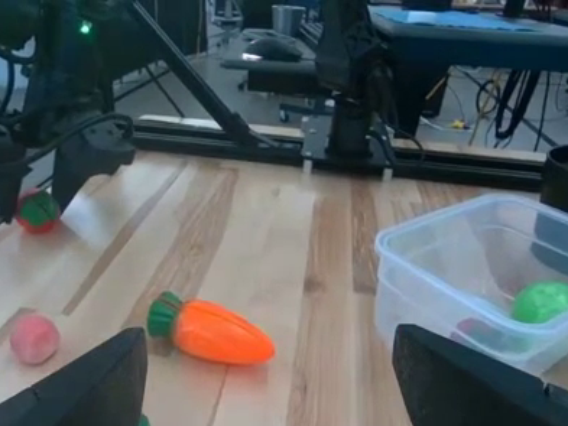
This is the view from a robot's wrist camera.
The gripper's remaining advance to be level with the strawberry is 354 mm.
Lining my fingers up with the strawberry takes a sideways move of 196 mm left.
